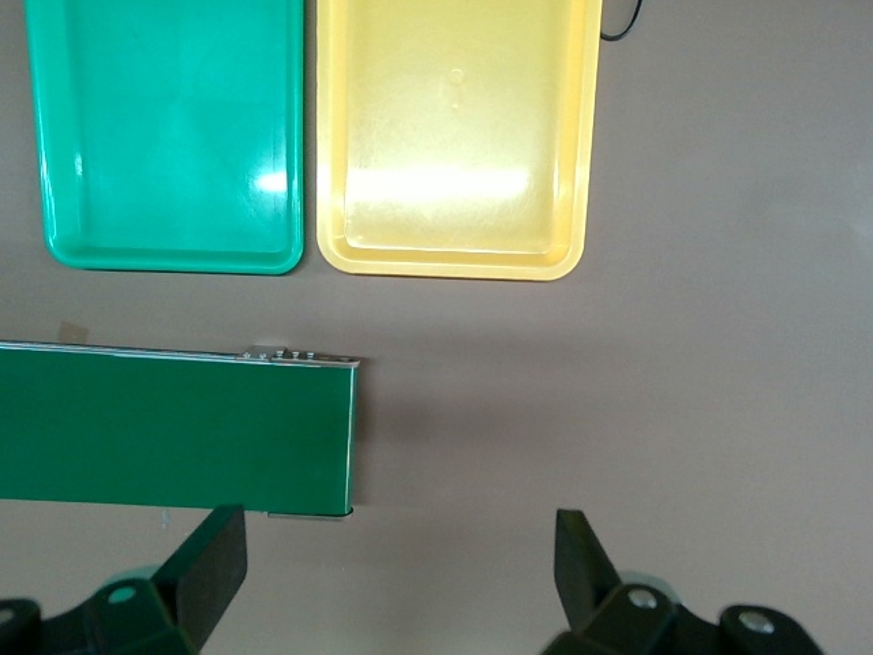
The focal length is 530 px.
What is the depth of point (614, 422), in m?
0.58
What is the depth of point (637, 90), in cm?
52.8
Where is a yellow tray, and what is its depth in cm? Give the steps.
Position in the image: (456, 103)
Endpoints: (318, 139), (591, 139)
Size in the image = 591 - 318 = 273 px
True size ≈ 26.4 cm
Depth = focal length * true size / size in the image = 530 * 26.4 / 273 = 51.3 cm
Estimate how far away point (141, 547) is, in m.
0.59
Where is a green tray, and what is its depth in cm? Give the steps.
Position in the image: (168, 101)
Endpoints: (37, 137), (300, 137)
Size in the image = 300 - 37 = 263 px
True size ≈ 25.0 cm
Depth = focal length * true size / size in the image = 530 * 25.0 / 263 = 50.4 cm
